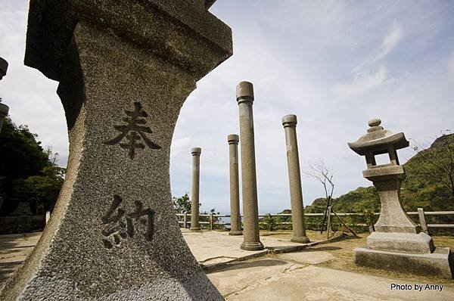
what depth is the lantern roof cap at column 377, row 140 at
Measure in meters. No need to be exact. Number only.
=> 4.71
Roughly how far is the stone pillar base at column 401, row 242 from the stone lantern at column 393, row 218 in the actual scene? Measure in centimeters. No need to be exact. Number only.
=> 40
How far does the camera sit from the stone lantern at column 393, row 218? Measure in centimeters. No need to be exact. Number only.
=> 443
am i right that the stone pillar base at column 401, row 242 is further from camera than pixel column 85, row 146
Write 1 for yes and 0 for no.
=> 1
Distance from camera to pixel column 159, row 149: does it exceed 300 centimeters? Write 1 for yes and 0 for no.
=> 0
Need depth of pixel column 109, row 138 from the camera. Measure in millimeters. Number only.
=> 1855
